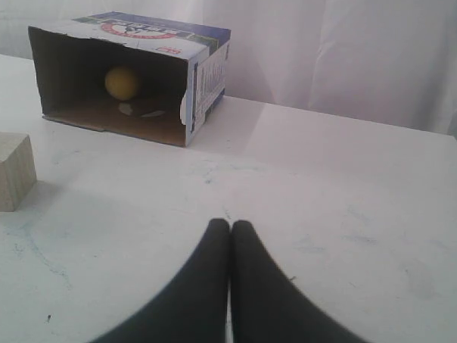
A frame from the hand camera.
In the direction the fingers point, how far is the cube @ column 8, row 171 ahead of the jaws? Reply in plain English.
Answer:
Depth-wise, along the approach, the cube @ column 8, row 171 lies in front of the fingers by 246 mm.
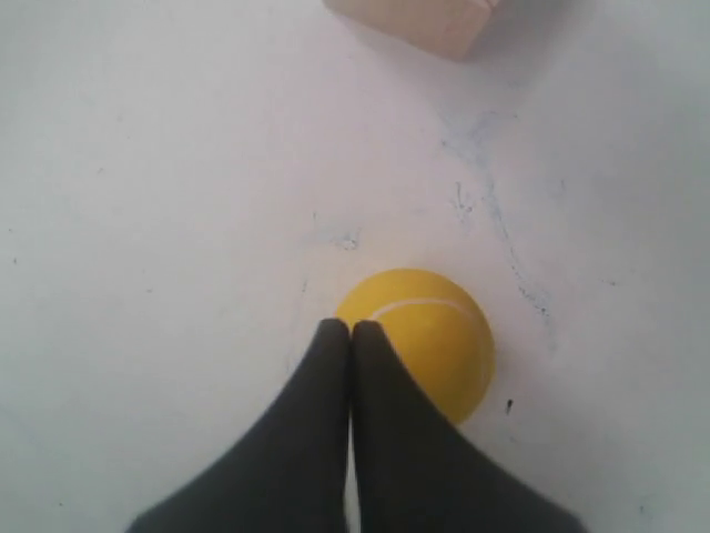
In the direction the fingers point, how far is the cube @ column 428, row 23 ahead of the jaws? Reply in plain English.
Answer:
Depth-wise, along the approach, the cube @ column 428, row 23 lies in front of the fingers by 115 mm.
